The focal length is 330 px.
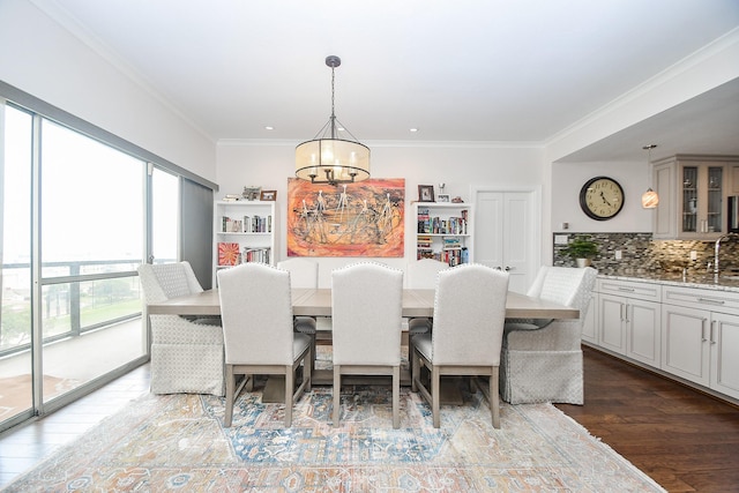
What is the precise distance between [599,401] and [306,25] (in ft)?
10.9

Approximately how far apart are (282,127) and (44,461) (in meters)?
3.42

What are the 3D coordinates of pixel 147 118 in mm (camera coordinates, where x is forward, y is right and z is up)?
(3027, -2019, 1164)

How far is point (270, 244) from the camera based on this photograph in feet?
14.5

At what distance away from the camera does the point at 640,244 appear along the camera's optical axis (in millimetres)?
4309

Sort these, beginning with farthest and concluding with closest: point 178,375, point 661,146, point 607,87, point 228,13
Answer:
point 661,146, point 607,87, point 178,375, point 228,13

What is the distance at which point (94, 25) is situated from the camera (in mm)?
2191

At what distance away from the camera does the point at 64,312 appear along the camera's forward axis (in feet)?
7.72

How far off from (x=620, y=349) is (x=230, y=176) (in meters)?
4.93

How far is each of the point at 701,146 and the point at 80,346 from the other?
6171 mm

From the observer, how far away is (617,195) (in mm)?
4328

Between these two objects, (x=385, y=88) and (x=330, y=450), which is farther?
(x=385, y=88)

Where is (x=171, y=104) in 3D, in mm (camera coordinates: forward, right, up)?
(3324, -1975, 1416)

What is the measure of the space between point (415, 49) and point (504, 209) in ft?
9.17

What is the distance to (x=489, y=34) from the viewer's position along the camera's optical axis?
2209 millimetres

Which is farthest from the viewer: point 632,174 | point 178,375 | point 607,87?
point 632,174

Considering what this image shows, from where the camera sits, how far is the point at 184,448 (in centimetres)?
179

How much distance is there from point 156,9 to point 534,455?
3.34 m

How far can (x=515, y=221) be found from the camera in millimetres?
4555

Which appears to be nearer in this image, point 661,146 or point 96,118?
point 96,118

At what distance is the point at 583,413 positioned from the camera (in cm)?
223

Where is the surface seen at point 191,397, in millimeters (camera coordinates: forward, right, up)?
(2404, -1287, -1091)

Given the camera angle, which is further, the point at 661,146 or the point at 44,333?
the point at 661,146
